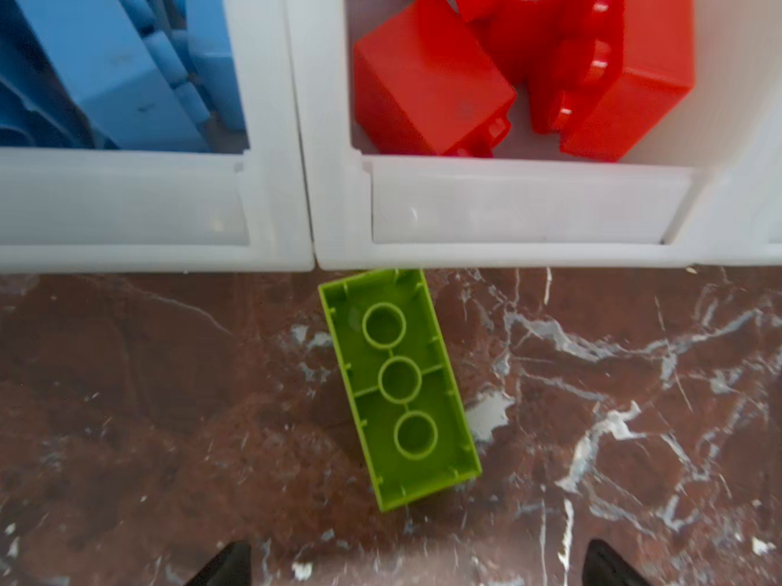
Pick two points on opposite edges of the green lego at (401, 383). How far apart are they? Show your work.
True size ≈ 3.2 cm
Edges: (348, 399), (451, 369)
Apparent size = √((451 - 348)² + (399 - 369)²) = 107 px
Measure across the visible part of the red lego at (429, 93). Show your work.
True size ≈ 4.3 cm
Edges: (370, 137), (485, 53)
Apparent size = √((485 - 370)² + (137 - 53)²) = 142 px
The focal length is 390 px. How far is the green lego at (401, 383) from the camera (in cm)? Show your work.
Distance = focal length × true size / apparent size = 390 × 3.2 / 107 = 11.7 cm
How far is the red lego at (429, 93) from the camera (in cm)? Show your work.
Distance = focal length × true size / apparent size = 390 × 4.3 / 142 = 11.8 cm
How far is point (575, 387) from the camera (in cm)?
14.6
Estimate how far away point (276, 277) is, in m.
0.14
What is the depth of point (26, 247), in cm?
9.5
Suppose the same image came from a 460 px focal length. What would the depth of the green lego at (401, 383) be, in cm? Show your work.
Distance = focal length × true size / apparent size = 460 × 3.2 / 107 = 13.8 cm
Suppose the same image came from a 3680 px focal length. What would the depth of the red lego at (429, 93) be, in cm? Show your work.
Distance = focal length × true size / apparent size = 3680 × 4.3 / 142 = 111.4 cm
